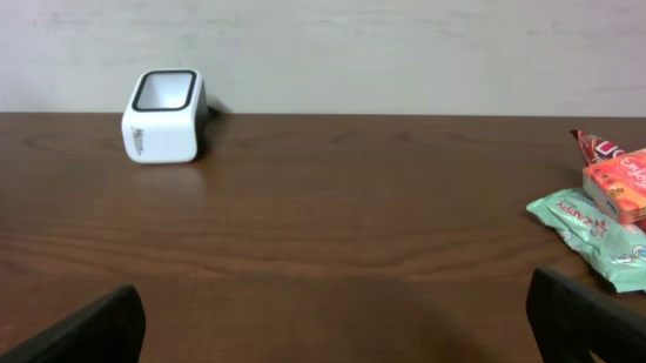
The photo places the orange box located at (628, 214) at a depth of 31.2 cm.
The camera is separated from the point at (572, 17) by 53.0 cm.
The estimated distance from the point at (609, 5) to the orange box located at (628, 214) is 37.8 cm.
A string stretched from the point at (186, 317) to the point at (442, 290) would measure 20.0 cm.
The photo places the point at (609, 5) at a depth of 52.4 cm.
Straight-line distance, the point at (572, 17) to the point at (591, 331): 60.9 cm.
